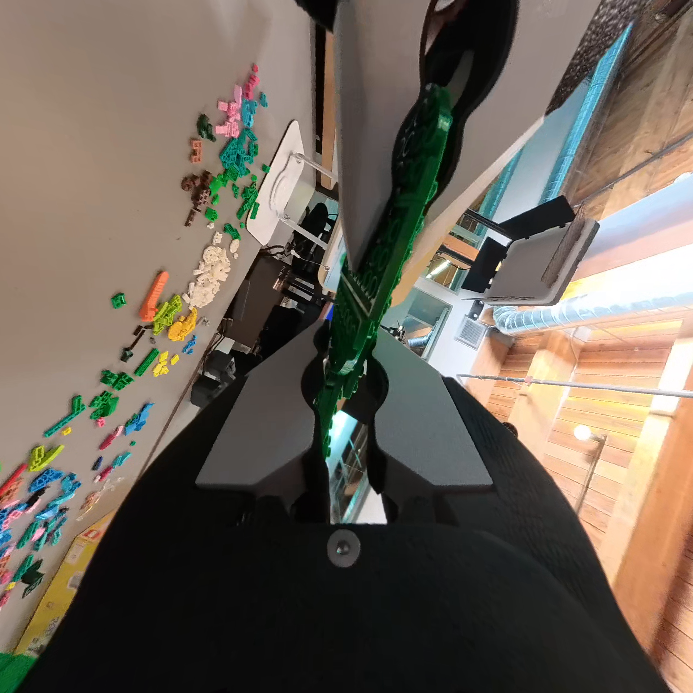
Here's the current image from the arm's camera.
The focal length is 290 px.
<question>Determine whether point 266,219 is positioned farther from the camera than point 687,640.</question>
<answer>nope</answer>
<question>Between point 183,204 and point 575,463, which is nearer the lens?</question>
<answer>point 183,204</answer>
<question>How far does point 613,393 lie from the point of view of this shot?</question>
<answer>8.5 ft</answer>
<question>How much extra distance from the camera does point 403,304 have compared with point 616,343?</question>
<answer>5.3 ft</answer>
